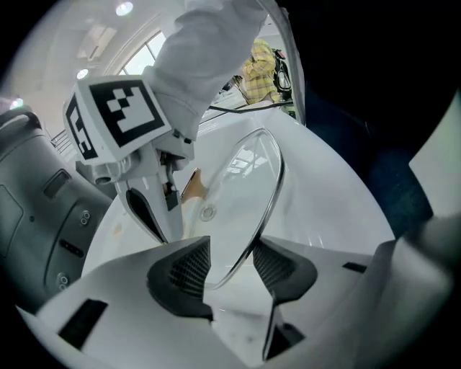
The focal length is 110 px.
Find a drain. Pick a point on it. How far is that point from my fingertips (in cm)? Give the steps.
Where the fingertips would meet: pixel (237, 233), depth: about 11.0 cm
Drain: pixel (209, 212), depth: about 32.6 cm
Ahead = object depth - fingertip depth = 32.6 - 11.0 = 21.6 cm
Right of the fingertips: about -7.3 cm
Down from the fingertips: about 3.5 cm
Total distance = sqrt(ahead^2 + right^2 + down^2) = sqrt(21.6^2 + (-7.3)^2 + 3.5^2) = 23.1 cm
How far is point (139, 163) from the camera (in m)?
0.098
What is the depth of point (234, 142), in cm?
34.3
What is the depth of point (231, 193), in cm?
32.6
